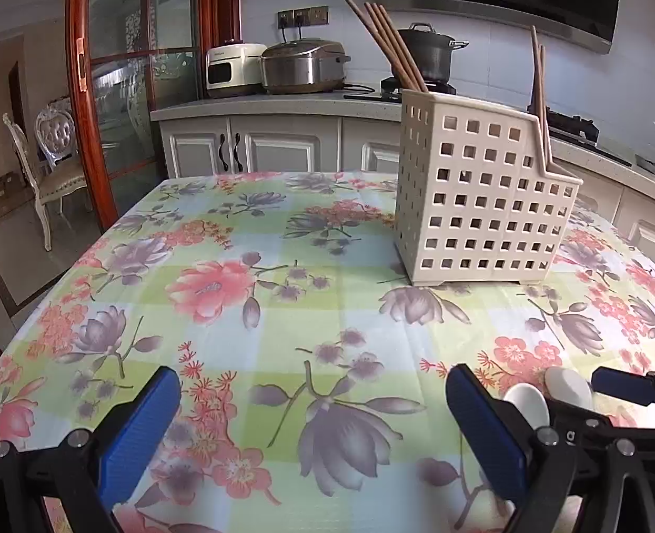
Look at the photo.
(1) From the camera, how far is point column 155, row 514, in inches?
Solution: 4.2
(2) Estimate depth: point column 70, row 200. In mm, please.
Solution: 2362
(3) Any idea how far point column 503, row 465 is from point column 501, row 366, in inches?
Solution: 5.5
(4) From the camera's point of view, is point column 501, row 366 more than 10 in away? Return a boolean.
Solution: False
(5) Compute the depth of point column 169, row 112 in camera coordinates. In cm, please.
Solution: 99.7
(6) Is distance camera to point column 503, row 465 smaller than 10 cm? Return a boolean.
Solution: True
